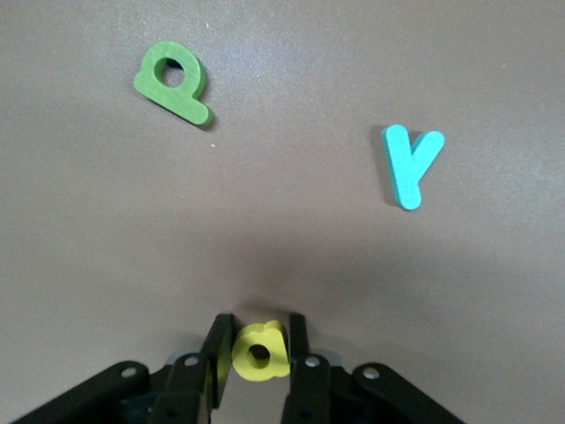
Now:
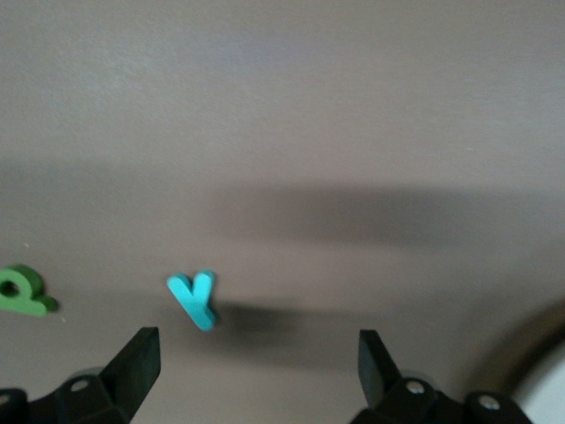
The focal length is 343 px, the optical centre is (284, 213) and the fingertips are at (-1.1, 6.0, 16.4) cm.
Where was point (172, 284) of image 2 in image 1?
[393, 135]
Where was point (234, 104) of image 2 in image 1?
out of view
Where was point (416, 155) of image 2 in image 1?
out of view
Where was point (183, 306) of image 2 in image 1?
[394, 167]
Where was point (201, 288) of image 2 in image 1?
[424, 153]
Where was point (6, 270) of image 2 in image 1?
[173, 43]
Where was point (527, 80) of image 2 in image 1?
out of view
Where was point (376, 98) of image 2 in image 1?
out of view
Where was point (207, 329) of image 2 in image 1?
[409, 208]
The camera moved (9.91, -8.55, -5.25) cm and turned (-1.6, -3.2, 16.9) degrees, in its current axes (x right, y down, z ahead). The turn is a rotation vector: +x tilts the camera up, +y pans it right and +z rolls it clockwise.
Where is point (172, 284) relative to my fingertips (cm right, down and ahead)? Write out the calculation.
In image 1: (393, 135)
Lens distortion: small
Corrected for the turn = (393, 135) rotated by (1.6, 3.2, -16.9) degrees = (385, 92)
Disparity in x = 385 - 172 = 213 px
Pixels from centre = 385 - 284 = 101 px
Depth = (focal length * move right - pixels from centre * move ahead) / disparity = (343 * 9.91 - 101 * (-5.25)) / 213 = (3399.13 - (-530.25)) / 213 = 3929.38 / 213 = 18.4 cm
Right of the camera = (x - centre x) * depth / focal length = (172 - 284) * 18.4 / 343 = -6.0 cm
Down from the camera = (y - centre y) * depth / focal length = (284 - 213) * 18.4 / 343 = 3.8 cm
Offset = (right, down, depth) - fingertips = (-6.0, 3.8, 18.4) - (-1.1, 6.0, 16.4) = (-4.9, -2.2, 2.0) cm
Between the fingers? no
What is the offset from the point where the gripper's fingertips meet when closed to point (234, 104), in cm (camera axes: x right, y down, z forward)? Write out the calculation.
In image 1: out of view, so can't triangulate
Depth by eye ~ 17.2 cm
Right of the camera = (x - centre x) * depth / focal length = (234 - 284) * 17.2 / 343 = -2.5 cm
Down from the camera = (y - centre y) * depth / focal length = (104 - 213) * 17.2 / 343 = -5.5 cm
Offset = (right, down, depth) - fingertips = (-2.5, -5.5, 17.2) - (-1.1, 6.0, 16.4) = (-1.4, -11.5, 0.8) cm
Between the fingers? no
